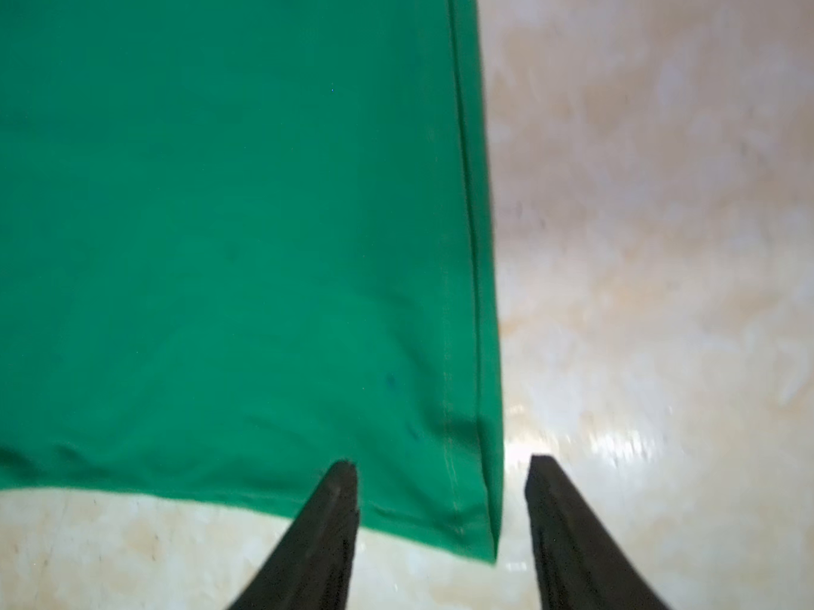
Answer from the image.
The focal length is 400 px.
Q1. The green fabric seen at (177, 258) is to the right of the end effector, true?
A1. No

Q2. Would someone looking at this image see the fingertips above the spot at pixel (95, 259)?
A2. No

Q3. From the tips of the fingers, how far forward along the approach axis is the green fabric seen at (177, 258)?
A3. About 5.3 in

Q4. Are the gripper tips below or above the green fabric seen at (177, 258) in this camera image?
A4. Below

